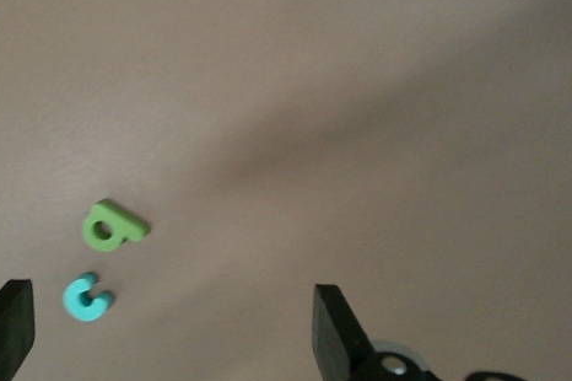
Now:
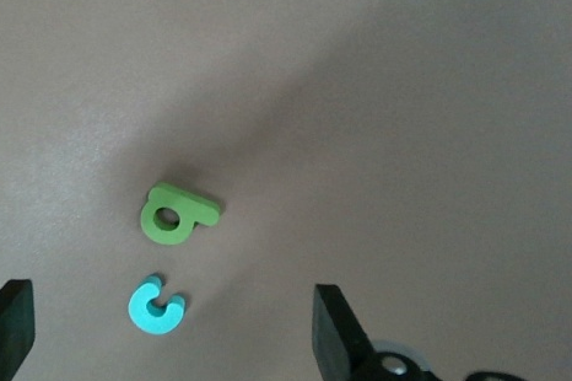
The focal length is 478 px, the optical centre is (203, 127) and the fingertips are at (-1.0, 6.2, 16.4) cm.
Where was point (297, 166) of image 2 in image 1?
[226, 195]
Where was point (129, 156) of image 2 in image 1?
[82, 176]
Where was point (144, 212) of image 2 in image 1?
[85, 223]
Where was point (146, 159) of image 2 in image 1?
[95, 180]
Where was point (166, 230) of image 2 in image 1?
[101, 239]
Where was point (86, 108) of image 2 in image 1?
[56, 133]
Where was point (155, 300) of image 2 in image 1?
[86, 293]
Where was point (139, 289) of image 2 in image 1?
[74, 283]
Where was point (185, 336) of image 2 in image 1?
[111, 324]
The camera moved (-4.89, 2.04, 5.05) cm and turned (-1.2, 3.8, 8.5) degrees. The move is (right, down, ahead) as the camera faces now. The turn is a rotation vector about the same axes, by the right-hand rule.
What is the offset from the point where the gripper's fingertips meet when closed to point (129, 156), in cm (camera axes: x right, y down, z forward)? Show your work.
Same point in image 1: (82, 176)
Lens distortion: small
With the camera's turn undone = (82, 176) rotated by (1.2, -3.8, -8.5) degrees = (56, 187)
Shift in x = 56 − 129 = -73 px
Pixels from centre = 56 − 203 = -147 px
Depth = (focal length × move right − pixels from centre × move ahead) / shift = (478 × (-4.89) − (-147) × 5.05) / (-73) = (-2337.42 − (-742.35)) / (-73) = -1595.07 / (-73) = 21.9 cm
Right of the camera = (x − centre x) × depth / focal length = (129 − 203) × 21.9 / 478 = -3.4 cm
Down from the camera = (y − centre y) × depth / focal length = (156 − 127) × 21.9 / 478 = 1.3 cm
Offset = (right, down, depth) − fingertips = (-3.4, 1.3, 21.9) − (-1.0, 6.2, 16.4) = (-2.4, -4.9, 5.5) cm
Between the fingers? no
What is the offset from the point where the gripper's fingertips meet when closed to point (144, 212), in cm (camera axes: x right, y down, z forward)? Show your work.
Same point in image 1: (85, 223)
Lens distortion: small
With the camera's turn undone = (85, 223) rotated by (1.2, -3.8, -8.5) degrees = (67, 233)
Shift in x = 67 − 144 = -77 px
Pixels from centre = 67 − 203 = -136 px
Depth = (focal length × move right − pixels from centre × move ahead) / shift = (478 × (-4.89) − (-136) × 5.05) / (-77) = (-2337.42 − (-686.8)) / (-77) = -1650.62 / (-77) = 21.4 cm
Right of the camera = (x − centre x) × depth / focal length = (144 − 203) × 21.4 / 478 = -2.6 cm
Down from the camera = (y − centre y) × depth / focal length = (212 − 127) × 21.4 / 478 = 3.8 cm
Offset = (right, down, depth) − fingertips = (-2.6, 3.8, 21.4) − (-1.0, 6.2, 16.4) = (-1.6, -2.4, 5.0) cm
Between the fingers? no
